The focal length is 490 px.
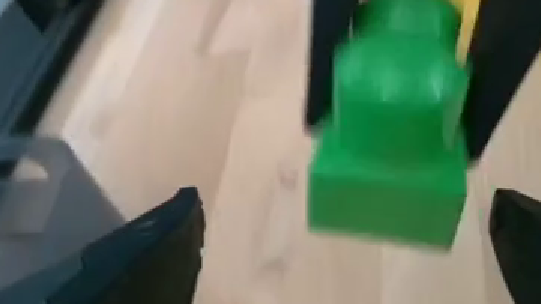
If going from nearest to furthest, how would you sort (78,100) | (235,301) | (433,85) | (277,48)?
(433,85) → (235,301) → (277,48) → (78,100)

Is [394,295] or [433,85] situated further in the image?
[394,295]

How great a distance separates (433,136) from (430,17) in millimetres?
27

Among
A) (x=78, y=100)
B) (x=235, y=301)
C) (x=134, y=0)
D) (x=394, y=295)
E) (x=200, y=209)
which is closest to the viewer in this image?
(x=200, y=209)

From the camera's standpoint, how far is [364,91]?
0.285 ft

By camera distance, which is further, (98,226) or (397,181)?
(98,226)

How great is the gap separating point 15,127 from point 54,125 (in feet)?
0.080

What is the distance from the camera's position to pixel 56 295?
0.064 metres

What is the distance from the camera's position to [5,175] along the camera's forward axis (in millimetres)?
260

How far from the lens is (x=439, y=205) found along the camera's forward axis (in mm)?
91

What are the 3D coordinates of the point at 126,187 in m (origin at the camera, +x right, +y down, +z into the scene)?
(-0.087, 0.021, 0.303)

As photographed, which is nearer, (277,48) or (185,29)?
(277,48)

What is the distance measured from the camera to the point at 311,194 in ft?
0.325

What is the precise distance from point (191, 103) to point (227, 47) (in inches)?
2.10

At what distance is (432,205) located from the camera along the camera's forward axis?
0.091 m

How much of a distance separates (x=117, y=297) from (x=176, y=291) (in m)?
0.022

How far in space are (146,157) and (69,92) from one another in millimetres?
109

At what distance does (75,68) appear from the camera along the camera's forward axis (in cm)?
39.2

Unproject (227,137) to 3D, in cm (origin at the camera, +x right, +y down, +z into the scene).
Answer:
(-2.6, -0.9, 30.2)

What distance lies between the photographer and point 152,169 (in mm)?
306

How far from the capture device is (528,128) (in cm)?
24.3

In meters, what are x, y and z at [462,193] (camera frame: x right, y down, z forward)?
(0.036, 0.008, 0.089)

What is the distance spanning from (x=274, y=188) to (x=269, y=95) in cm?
7.1
